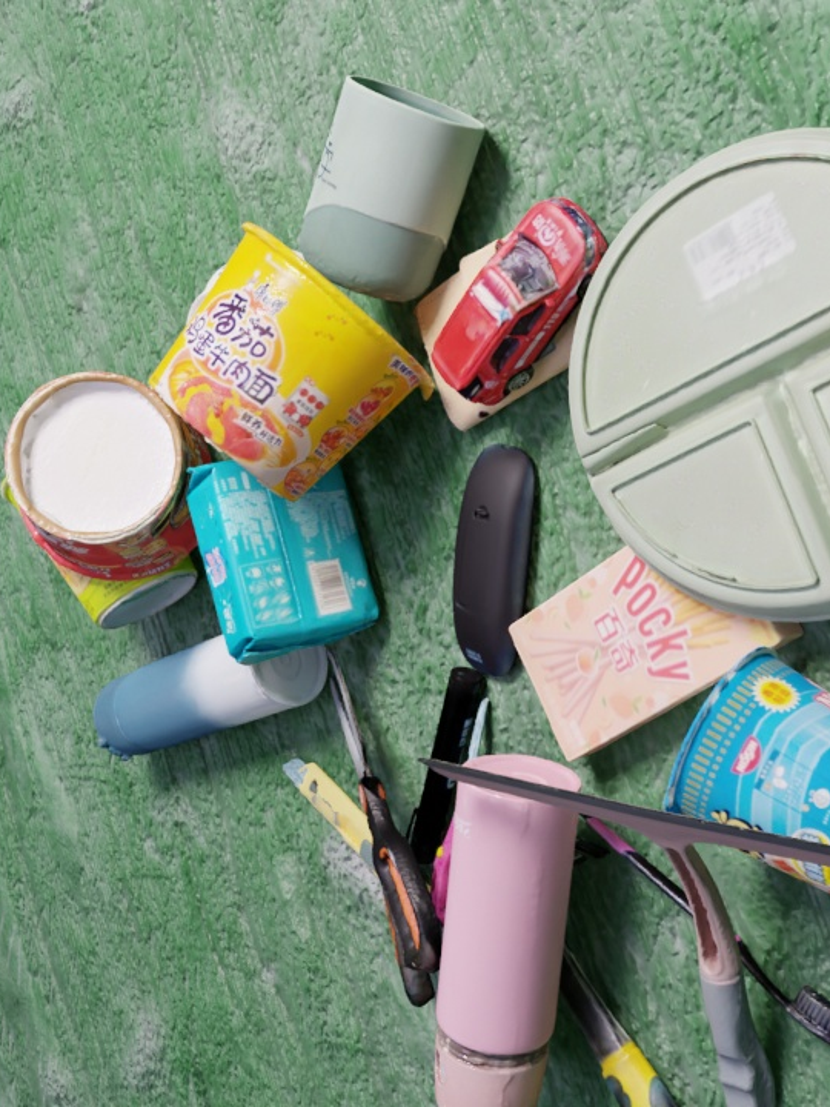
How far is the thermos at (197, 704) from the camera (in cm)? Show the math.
Edge pixels: (93, 723), (327, 652)
Actual size across the view ≈ 17.1 cm
Size in the image = √((327 - 93)² + (723 - 652)²) = 245 px
Focal length ≈ 1410 px
Depth = focal length · actual size / size in the image = 1410 · 17.1 / 245 = 98.4 cm
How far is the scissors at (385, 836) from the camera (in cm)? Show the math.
Edge pixels: (333, 654), (419, 1006)
Actual size across the view ≈ 22.3 cm
Size in the image = √((419 - 333)² + (1006 - 654)²) = 362 px
Depth = focal length · actual size / size in the image = 1410 · 22.3 / 362 = 86.9 cm
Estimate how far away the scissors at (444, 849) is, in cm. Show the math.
Edge pixels: (485, 697), (437, 916)
Actual size across the view ≈ 13.1 cm
Size in the image = √((485 - 437)² + (916 - 697)²) = 224 px
Depth = focal length · actual size / size in the image = 1410 · 13.1 / 224 = 82.5 cm
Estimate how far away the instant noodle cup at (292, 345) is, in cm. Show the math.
Edge pixels: (242, 228), (432, 394)
Actual size across the view ≈ 14.5 cm
Size in the image = √((432 - 242)² + (394 - 228)²) = 252 px
Depth = focal length · actual size / size in the image = 1410 · 14.5 / 252 = 81.1 cm
